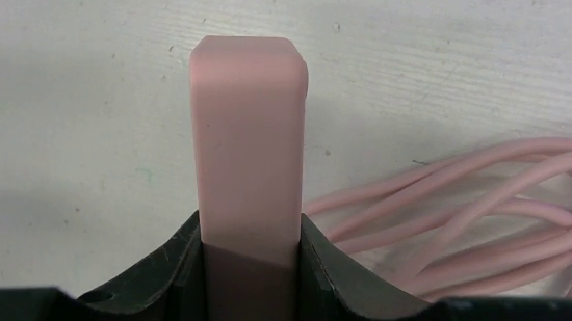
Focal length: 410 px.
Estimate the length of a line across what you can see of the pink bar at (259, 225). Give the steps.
Physical size ≈ 2.6 cm
Opposite edges: (201, 225), (300, 225)
Size in the image = 300 − 201 = 99 px
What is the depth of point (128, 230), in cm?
27.7
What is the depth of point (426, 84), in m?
0.201
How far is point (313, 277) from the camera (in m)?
0.095
